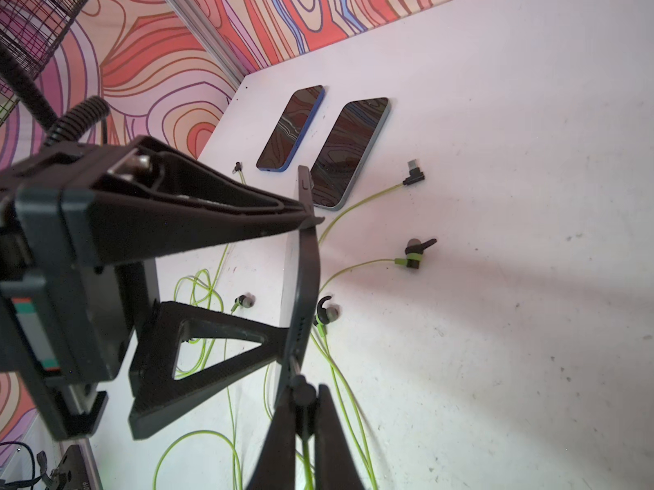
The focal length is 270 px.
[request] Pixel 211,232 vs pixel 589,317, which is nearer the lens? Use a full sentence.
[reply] Of the two, pixel 211,232 and pixel 589,317, the one nearest the camera is pixel 211,232.
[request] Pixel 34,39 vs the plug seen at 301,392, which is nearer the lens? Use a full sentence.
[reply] Of the two, pixel 34,39 and the plug seen at 301,392, the one nearest the camera is the plug seen at 301,392.
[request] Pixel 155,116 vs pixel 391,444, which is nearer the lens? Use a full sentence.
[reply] Of the two, pixel 155,116 and pixel 391,444, the one nearest the camera is pixel 391,444.
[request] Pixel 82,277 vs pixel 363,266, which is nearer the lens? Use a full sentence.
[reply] Of the two, pixel 82,277 and pixel 363,266, the one nearest the camera is pixel 82,277.
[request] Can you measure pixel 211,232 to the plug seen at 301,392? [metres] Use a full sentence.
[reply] The distance from pixel 211,232 to the plug seen at 301,392 is 0.058 m.
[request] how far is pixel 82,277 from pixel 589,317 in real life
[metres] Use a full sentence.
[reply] The distance of pixel 589,317 from pixel 82,277 is about 0.255 m.
